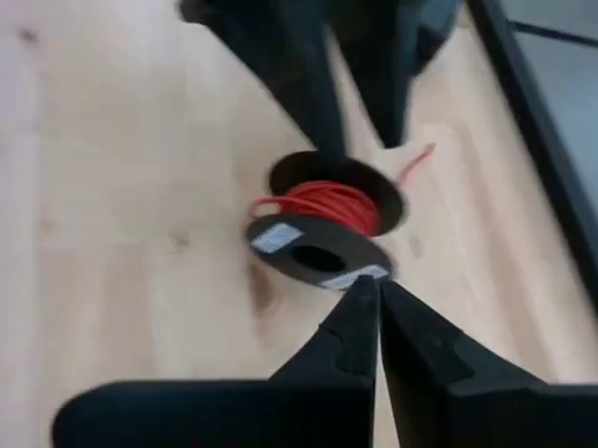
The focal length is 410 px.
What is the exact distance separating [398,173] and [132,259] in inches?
6.25

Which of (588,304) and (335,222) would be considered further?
(588,304)

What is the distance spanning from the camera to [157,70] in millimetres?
232

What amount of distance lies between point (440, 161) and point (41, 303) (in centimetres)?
23.4

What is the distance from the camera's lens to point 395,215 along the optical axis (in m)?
0.172

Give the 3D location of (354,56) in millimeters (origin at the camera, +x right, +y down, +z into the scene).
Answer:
(26, -76, 183)

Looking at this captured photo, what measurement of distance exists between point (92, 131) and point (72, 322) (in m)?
0.093

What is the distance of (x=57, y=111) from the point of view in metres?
0.207

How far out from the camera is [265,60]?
0.153m

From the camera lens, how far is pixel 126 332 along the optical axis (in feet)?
0.581

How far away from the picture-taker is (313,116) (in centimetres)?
15.0

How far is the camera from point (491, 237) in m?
0.255

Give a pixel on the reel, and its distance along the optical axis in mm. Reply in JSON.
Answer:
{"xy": [318, 237], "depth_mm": 159}

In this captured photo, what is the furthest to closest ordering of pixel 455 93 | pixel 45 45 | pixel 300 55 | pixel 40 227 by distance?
pixel 455 93
pixel 45 45
pixel 40 227
pixel 300 55

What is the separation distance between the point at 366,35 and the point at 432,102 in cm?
13.3

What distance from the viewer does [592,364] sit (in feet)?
0.780

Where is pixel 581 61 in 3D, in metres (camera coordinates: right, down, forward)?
(1.383, -0.800, 1.838)

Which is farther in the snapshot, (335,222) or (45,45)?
(45,45)
